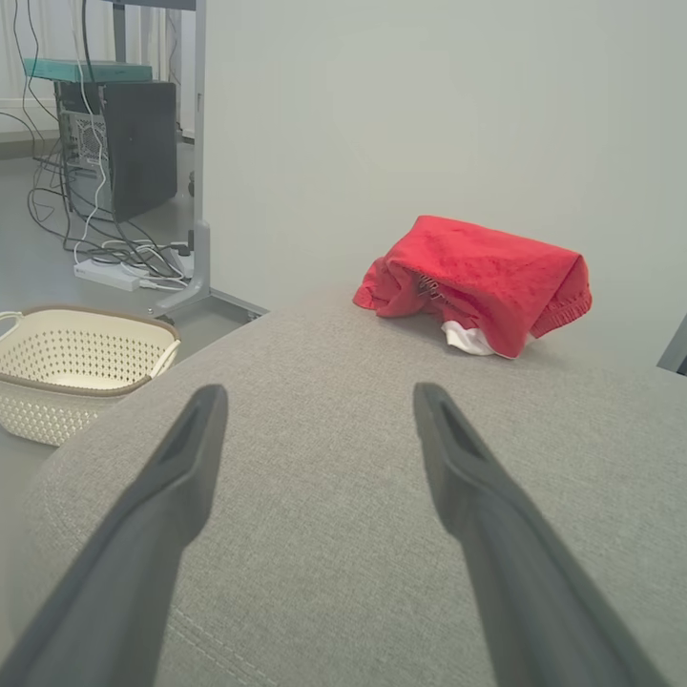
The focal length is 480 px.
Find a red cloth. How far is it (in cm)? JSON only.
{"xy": [504, 284], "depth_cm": 40.1}
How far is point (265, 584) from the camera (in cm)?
23.5
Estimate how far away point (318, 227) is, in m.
0.976
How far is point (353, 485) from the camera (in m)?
0.294
